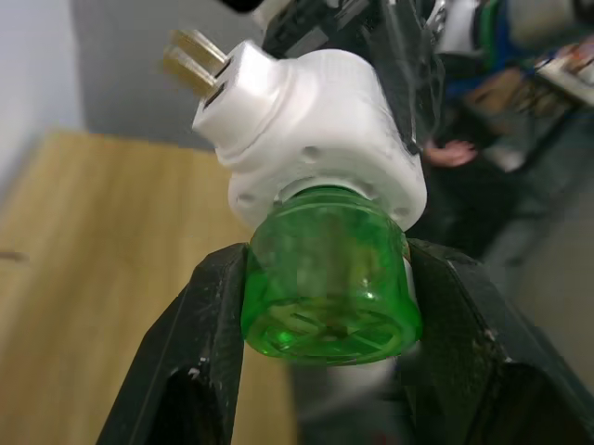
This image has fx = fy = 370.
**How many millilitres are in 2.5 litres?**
There are 2,500 millilitres in 2.5 litres.

**How far back from the lens is pixel (312, 295), in mm? Just the number.**
71

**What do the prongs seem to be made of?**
Brass-coloured metal

**Looking from the camera, how much further away is pixel (163, 252) than pixel (248, 181), in mm? Just the number.**
283

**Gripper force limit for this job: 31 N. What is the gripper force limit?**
31 N

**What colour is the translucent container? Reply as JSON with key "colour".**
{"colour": "green"}

**Where along the depth axis is the point located at (327, 283), counting from the camera, in mm? Just the number.**
72

**Pixel (436, 304) closer than pixel (368, 69)? Yes or no?**
yes

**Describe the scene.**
A black gripper holds a white plug-in device with two metal prongs and a translucent green container attached. Below it on the left is a light wooden surface. The background on the right is blurry and cluttered.

